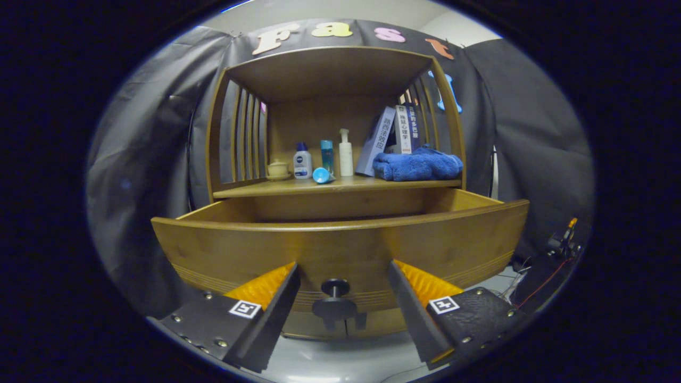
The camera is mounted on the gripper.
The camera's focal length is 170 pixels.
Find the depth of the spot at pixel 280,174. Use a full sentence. The spot at pixel 280,174 has a depth from the camera of 544mm.
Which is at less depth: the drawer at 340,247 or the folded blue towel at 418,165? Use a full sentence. Measured from the camera, the closer of the drawer at 340,247 and the folded blue towel at 418,165 is the drawer.
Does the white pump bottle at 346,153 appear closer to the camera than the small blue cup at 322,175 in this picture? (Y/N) N.
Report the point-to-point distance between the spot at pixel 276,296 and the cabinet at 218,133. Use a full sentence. A string stretched from the spot at pixel 276,296 to the cabinet at 218,133 would measure 403mm.
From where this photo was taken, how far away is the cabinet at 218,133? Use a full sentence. Relative to the camera, the cabinet at 218,133 sits at a depth of 294mm.
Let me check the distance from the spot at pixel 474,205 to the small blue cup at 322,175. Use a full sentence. The small blue cup at 322,175 lies at a distance from the spot at pixel 474,205 of about 289mm.
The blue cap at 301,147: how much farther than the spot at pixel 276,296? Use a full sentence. Taking the spot at pixel 276,296 as the reference, the blue cap at 301,147 is farther away by 460mm.
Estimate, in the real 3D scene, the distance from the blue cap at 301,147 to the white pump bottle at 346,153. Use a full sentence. In the real scene, the blue cap at 301,147 and the white pump bottle at 346,153 are separated by 154mm, point to point.
